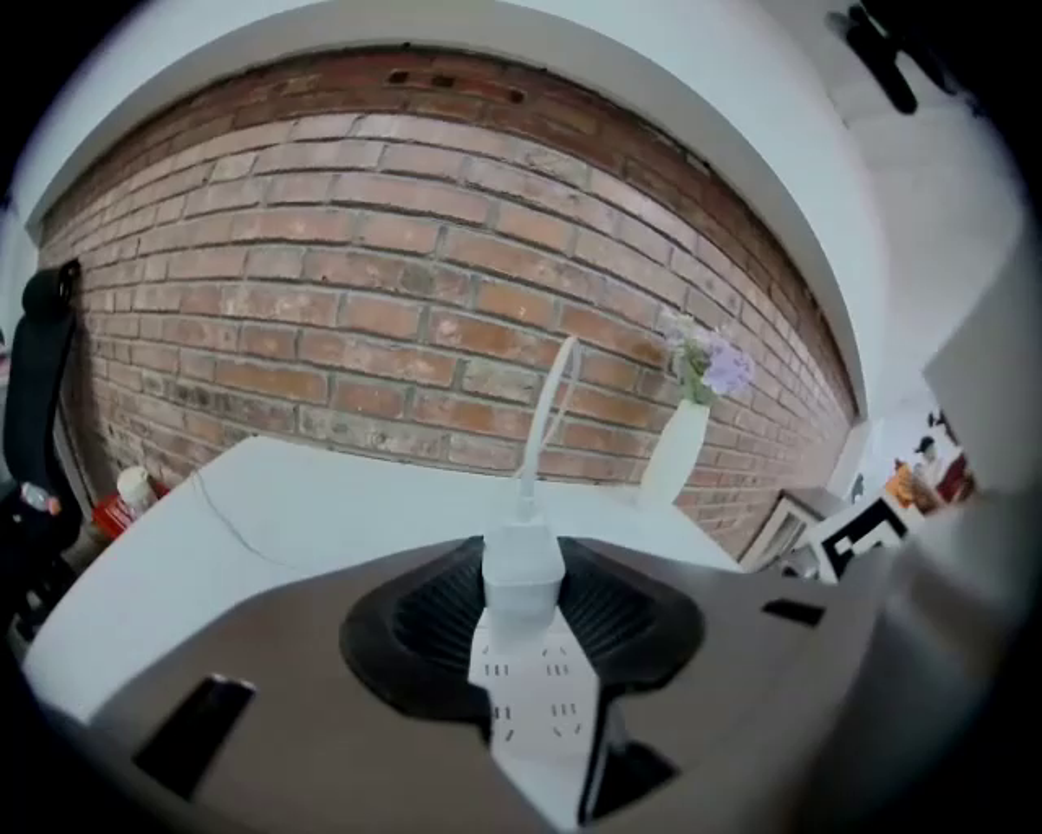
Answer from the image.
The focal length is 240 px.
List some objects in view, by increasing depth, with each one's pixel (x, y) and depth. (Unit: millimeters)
- white power adapter: [523, 567], 71 mm
- purple flower: [730, 370], 284 mm
- white vase: [679, 443], 369 mm

